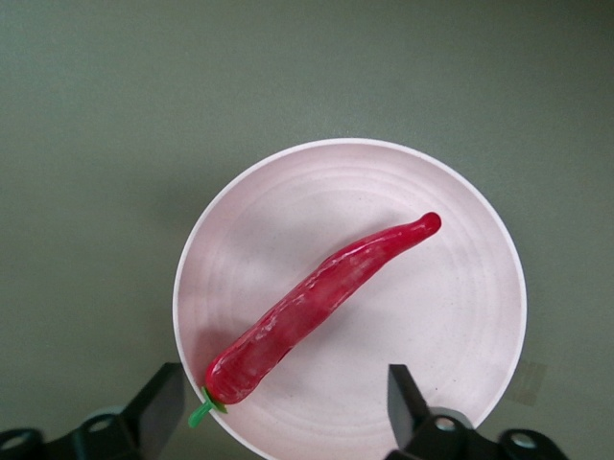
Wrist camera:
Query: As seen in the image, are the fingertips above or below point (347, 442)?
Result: above
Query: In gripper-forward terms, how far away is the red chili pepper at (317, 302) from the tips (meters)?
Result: 0.042 meters
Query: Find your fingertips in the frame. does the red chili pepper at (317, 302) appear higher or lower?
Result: higher
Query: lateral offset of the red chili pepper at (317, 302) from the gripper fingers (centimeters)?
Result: right: 1.4 centimeters
